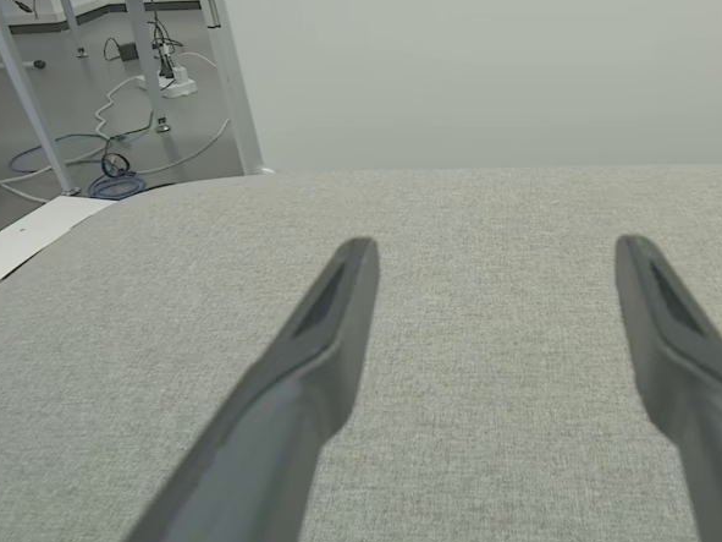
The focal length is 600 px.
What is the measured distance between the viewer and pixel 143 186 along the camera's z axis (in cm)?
140.7

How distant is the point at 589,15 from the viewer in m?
0.592

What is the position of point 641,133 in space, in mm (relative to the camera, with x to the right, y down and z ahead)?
(334, -163, 657)

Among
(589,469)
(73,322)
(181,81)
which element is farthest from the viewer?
(181,81)

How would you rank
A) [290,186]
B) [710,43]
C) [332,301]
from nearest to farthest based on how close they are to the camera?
1. [332,301]
2. [290,186]
3. [710,43]

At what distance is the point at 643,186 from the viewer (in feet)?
1.322

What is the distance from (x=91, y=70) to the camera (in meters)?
2.252

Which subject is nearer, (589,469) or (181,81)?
(589,469)

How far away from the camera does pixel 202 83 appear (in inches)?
78.27

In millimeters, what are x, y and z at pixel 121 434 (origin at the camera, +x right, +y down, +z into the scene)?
(-105, 72, 294)

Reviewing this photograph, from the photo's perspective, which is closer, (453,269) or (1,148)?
(453,269)

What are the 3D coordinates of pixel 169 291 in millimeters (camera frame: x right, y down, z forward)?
(-112, 11, 383)

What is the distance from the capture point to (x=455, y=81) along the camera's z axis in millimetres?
674

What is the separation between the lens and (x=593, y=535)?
0.691ft

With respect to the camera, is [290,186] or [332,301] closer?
[332,301]

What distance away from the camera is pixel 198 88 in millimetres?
1975

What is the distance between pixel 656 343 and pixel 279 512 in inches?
2.05

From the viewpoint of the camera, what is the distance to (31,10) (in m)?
2.561

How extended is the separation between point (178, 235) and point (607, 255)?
11.50 inches

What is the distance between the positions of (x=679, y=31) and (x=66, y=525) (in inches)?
26.04

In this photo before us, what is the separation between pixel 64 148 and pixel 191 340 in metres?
1.520

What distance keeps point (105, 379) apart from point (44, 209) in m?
0.737

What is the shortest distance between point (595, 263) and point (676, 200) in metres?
0.104
